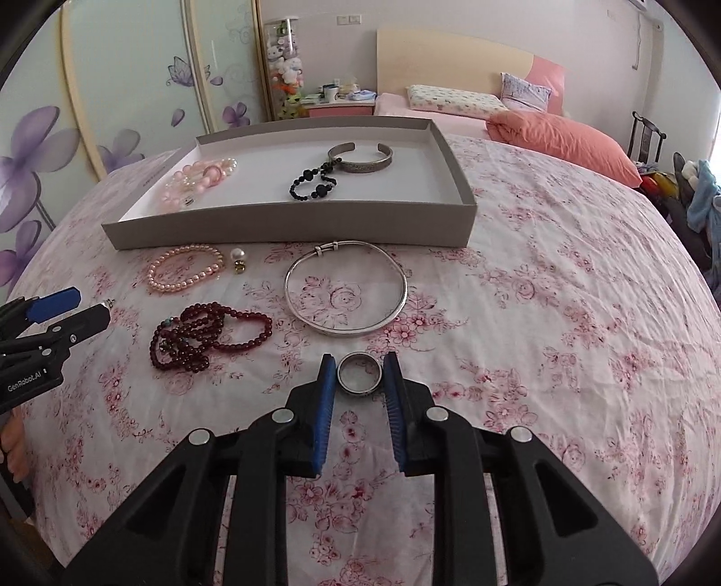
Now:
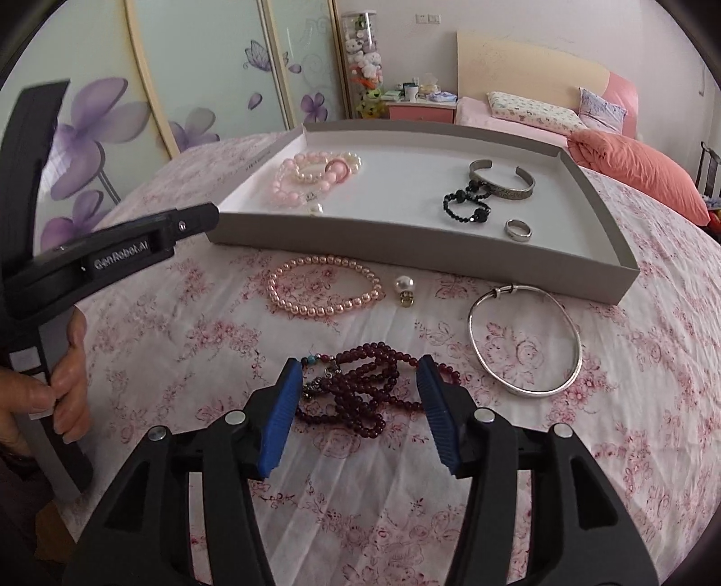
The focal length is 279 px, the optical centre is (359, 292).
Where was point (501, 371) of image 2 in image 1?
[312, 315]
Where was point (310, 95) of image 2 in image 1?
[232, 106]
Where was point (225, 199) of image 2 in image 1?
[126, 212]
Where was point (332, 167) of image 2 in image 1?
[208, 173]
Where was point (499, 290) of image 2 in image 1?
[319, 248]
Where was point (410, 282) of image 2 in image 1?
[241, 252]
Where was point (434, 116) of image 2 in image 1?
[352, 114]
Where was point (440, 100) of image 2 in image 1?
[359, 99]
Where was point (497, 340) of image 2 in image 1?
[313, 290]
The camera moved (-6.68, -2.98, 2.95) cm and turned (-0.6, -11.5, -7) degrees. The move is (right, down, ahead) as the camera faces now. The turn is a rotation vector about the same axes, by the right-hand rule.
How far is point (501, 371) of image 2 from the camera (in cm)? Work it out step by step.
Match in image 1: (312, 315)
Lens distortion: too large to triangulate
Depth by eye ≈ 12.2 cm
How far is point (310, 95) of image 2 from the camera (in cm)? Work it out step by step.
Match in image 1: (232, 106)
Lens distortion: too large to triangulate
Depth by eye ≈ 143.2 cm
